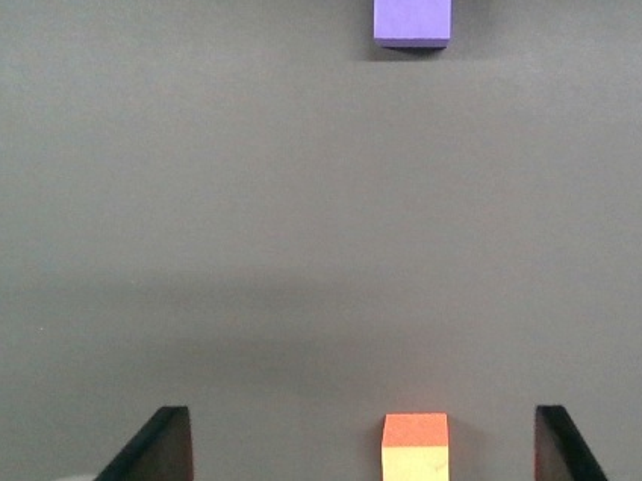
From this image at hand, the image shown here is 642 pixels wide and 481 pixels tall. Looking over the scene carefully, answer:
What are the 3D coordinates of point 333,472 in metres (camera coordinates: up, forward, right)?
(-0.239, 0.612, 0.015)

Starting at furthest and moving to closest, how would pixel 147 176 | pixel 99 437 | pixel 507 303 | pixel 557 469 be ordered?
pixel 99 437 → pixel 147 176 → pixel 507 303 → pixel 557 469

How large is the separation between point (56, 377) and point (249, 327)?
0.702 ft

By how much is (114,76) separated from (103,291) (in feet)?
0.691

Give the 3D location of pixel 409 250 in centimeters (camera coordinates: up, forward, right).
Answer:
(-0.9, 55.0, 8.5)

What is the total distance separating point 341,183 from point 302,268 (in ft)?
0.299

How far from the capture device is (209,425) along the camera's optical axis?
625 mm

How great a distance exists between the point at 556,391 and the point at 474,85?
0.304m

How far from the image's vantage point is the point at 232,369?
607mm

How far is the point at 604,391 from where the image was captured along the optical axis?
1.786 feet

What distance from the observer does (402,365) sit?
0.575 meters

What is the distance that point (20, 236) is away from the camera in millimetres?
617

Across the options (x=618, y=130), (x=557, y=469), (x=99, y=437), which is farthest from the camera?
(x=99, y=437)

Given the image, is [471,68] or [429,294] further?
[429,294]

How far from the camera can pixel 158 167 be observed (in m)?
0.577

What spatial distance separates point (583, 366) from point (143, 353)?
0.438 m

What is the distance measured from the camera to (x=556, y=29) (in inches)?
19.16

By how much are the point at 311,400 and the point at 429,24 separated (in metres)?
0.375

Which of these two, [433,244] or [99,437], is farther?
[99,437]

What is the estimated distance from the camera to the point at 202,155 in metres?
0.566

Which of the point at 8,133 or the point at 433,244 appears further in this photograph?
the point at 8,133

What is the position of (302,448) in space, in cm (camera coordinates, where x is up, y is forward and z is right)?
(-21.3, 61.2, -1.8)

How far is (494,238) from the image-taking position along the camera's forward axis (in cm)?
53.3
